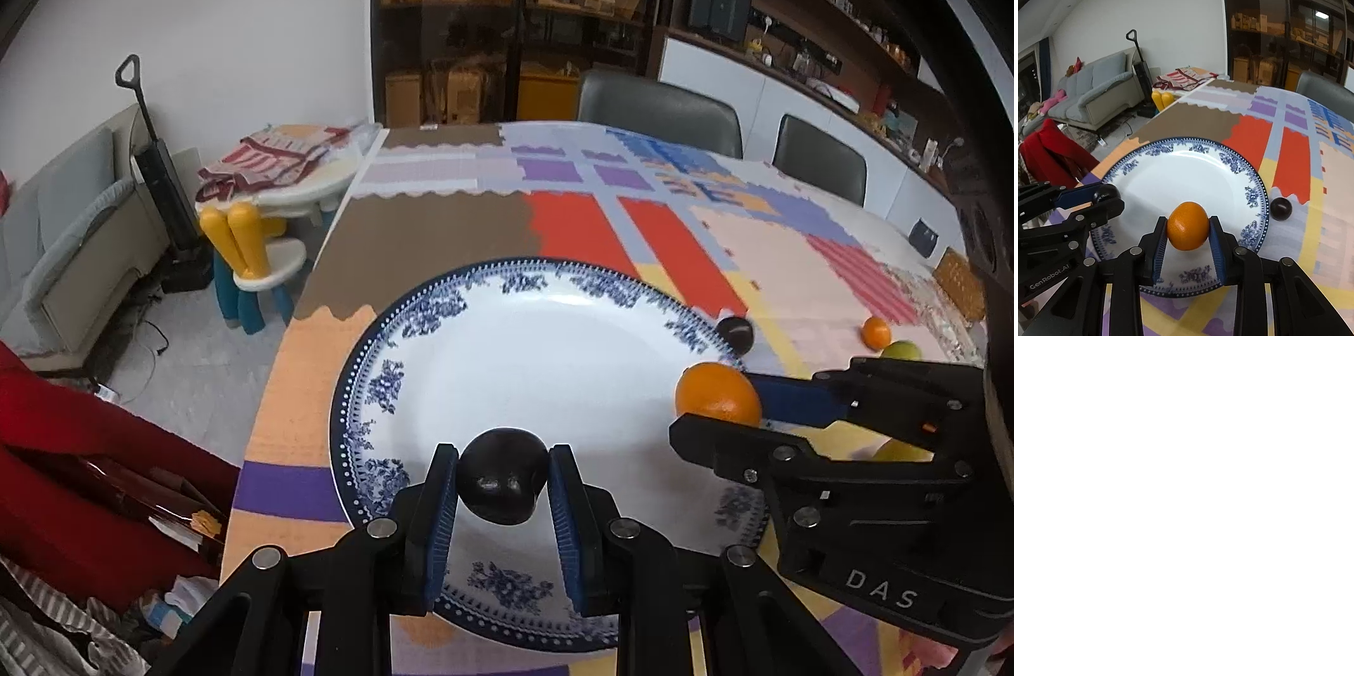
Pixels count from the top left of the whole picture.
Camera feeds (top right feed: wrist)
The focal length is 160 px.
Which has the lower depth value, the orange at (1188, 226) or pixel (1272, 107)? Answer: orange at (1188, 226)
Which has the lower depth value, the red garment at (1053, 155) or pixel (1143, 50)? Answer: red garment at (1053, 155)
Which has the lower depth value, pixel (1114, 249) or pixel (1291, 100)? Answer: pixel (1114, 249)
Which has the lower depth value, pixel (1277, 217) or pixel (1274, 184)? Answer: pixel (1277, 217)
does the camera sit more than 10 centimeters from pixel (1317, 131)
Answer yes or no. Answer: yes
